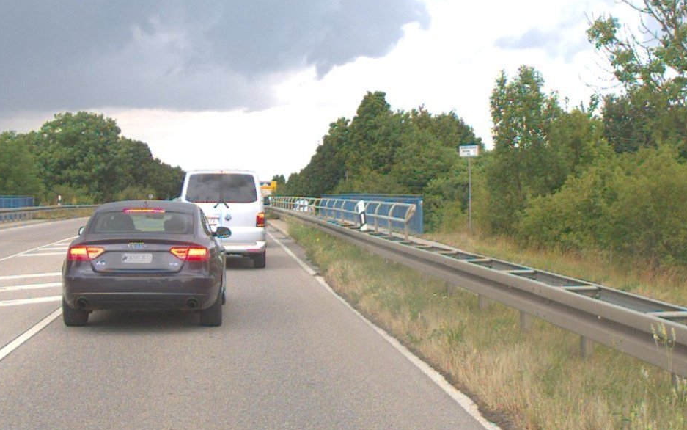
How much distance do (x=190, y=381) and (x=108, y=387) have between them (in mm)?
685

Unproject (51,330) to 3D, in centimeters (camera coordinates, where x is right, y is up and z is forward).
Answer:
(-326, -123, 1309)

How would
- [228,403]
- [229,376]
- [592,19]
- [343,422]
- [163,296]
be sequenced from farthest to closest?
[592,19]
[163,296]
[229,376]
[228,403]
[343,422]

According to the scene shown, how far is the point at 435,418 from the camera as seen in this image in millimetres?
8158

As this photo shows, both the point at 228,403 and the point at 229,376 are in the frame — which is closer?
the point at 228,403

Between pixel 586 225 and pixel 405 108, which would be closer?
pixel 586 225

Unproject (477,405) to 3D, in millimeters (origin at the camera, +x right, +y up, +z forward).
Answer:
(963, -1309, 8669)

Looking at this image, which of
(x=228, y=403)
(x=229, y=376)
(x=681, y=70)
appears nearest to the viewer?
(x=228, y=403)

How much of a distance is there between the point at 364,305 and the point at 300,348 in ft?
14.2

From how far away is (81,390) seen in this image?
9.07 meters

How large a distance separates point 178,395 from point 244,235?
14.9m

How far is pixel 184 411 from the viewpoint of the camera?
829cm

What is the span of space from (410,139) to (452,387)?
208 ft

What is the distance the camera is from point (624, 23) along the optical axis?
2106 cm

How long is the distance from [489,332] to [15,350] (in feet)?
14.9

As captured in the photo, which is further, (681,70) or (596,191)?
(596,191)

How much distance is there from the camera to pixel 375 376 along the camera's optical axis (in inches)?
390

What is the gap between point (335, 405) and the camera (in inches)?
340

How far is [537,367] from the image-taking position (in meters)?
9.08

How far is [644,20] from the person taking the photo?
63.7 feet

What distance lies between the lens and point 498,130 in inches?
1363

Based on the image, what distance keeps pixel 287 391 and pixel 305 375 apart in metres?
0.84

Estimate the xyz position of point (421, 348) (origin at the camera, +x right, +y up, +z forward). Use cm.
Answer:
(74, -122, 1145)
